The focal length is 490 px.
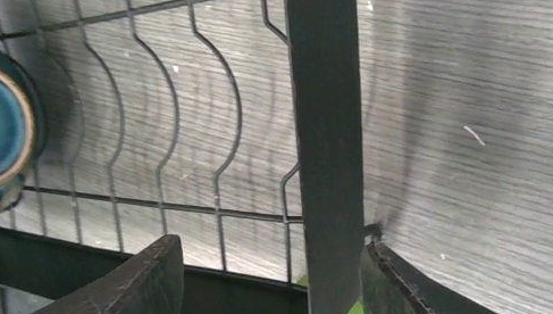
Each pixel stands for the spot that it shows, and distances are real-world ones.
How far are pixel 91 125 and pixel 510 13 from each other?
22.3 cm

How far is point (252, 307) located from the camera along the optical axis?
207 mm

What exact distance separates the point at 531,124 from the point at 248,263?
15.0 centimetres

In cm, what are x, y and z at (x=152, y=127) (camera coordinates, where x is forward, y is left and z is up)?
(26.3, 6.6, 1.5)

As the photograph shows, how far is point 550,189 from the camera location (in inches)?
6.67

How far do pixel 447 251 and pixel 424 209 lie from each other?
0.02 metres

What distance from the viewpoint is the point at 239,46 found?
8.74 inches

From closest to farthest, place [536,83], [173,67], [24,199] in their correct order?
[536,83] < [173,67] < [24,199]

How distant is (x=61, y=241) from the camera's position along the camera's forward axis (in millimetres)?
308

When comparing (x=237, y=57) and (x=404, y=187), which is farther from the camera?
(x=237, y=57)

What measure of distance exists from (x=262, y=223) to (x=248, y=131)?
0.05m

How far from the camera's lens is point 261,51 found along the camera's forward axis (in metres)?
0.22

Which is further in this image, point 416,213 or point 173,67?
point 173,67

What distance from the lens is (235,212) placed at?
0.25 meters

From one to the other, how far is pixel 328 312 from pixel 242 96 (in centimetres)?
10.9

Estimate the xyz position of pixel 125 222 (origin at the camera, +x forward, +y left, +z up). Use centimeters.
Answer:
(29.8, 9.2, -4.0)

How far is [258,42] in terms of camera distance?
8.51 inches

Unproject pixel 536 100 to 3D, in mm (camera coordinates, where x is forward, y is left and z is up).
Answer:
(165, -88, 19)

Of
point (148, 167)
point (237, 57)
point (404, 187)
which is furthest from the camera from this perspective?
point (148, 167)

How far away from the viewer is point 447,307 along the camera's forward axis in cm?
8.9

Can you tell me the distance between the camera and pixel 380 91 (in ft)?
0.63

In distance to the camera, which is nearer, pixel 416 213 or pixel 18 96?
pixel 416 213

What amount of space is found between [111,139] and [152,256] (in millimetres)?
175
